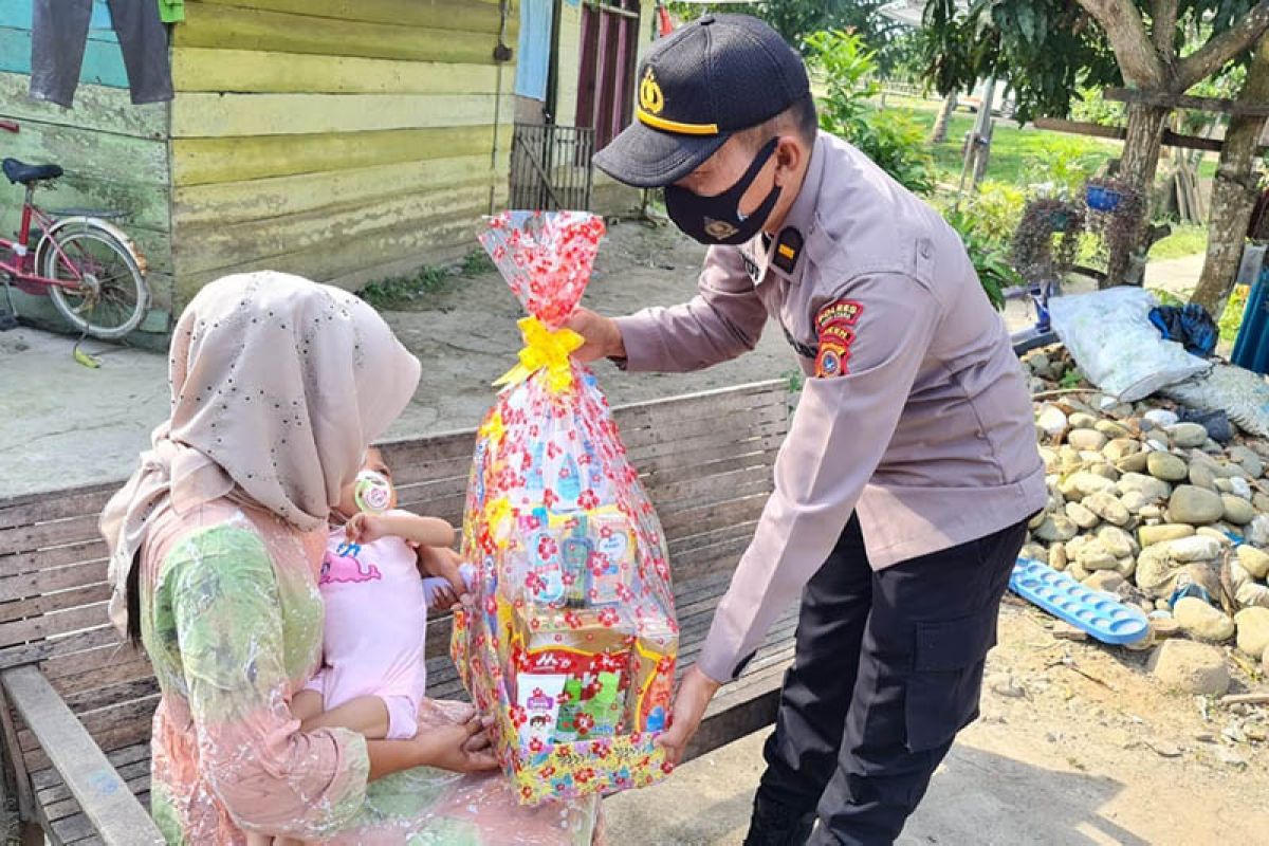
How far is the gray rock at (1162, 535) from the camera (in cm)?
455.1
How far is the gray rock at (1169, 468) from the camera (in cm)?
478.9
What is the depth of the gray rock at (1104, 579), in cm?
442.6
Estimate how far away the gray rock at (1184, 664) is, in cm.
388.1
